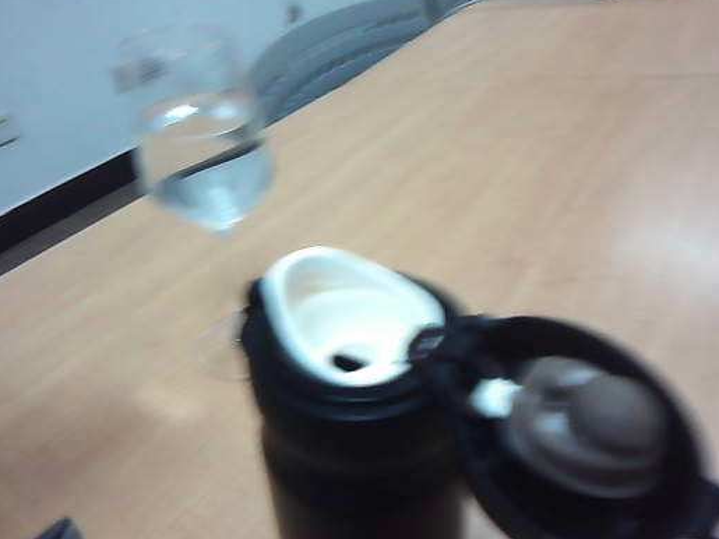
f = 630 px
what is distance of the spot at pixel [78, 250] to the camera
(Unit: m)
around 0.588 metres
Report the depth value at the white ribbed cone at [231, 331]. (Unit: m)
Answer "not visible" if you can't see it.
not visible
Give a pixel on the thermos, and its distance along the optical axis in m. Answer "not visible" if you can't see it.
[355, 506], 0.156 metres
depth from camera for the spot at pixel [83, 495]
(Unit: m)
around 0.364 metres
